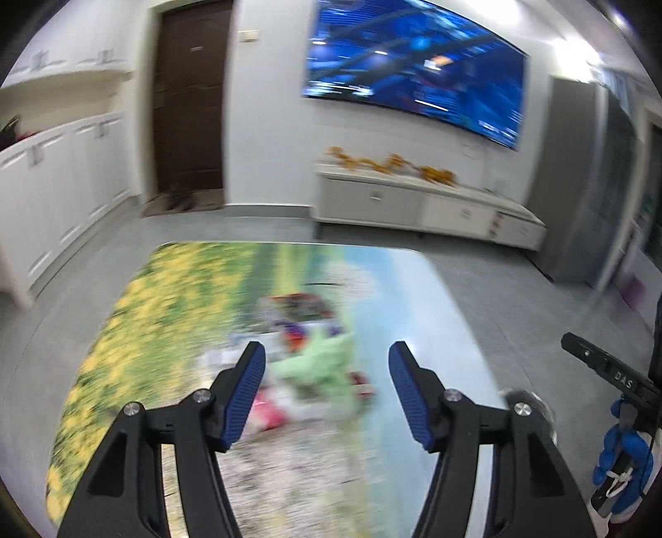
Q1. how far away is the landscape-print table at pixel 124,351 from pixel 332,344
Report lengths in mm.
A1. I'd say 287 millimetres.

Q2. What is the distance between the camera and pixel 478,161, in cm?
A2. Maybe 147.4 centimetres.

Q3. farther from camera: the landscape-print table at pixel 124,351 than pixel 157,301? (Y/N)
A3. N

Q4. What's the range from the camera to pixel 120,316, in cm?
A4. About 30.1 centimetres from the camera.

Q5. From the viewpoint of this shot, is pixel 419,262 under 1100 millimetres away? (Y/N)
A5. Y

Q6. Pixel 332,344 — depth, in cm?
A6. About 23.5 centimetres.

